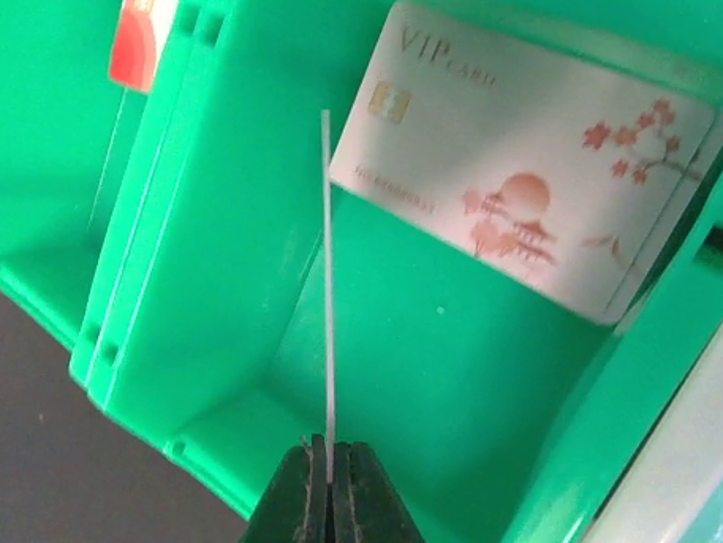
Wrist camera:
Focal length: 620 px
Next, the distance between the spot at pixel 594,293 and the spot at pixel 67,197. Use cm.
21.5 cm

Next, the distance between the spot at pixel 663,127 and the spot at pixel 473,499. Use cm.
12.2 cm

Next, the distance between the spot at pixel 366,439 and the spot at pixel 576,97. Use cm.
12.9 cm

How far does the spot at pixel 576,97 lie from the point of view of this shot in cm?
14.5 cm

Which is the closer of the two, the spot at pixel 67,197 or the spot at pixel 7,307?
the spot at pixel 67,197

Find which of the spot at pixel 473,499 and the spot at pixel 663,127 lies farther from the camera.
the spot at pixel 473,499

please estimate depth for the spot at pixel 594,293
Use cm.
14.9 cm

